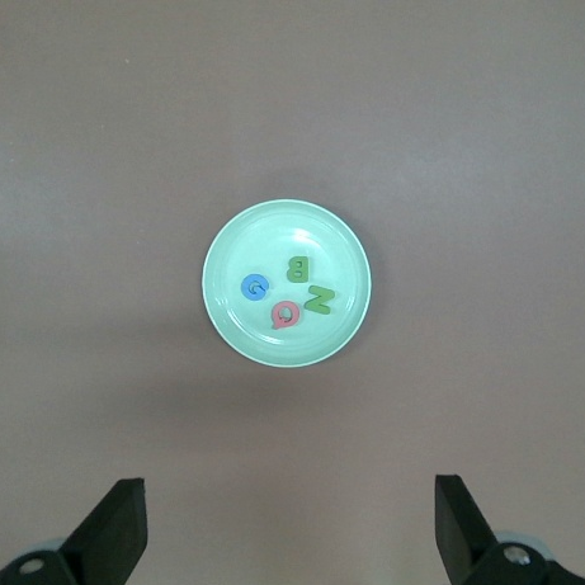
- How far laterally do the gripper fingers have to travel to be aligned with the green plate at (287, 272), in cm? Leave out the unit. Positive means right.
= -2.8
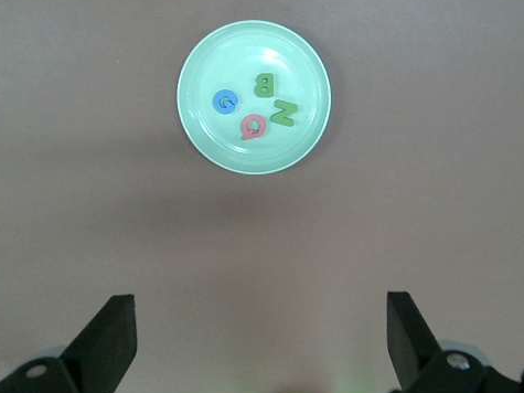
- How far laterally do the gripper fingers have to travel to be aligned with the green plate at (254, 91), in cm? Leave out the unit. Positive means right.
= -3.2
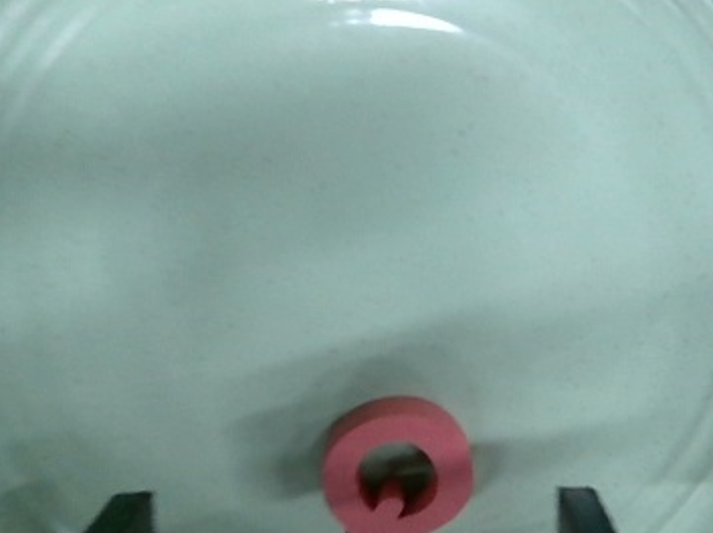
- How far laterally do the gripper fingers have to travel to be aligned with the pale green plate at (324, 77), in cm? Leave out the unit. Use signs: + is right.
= -0.5
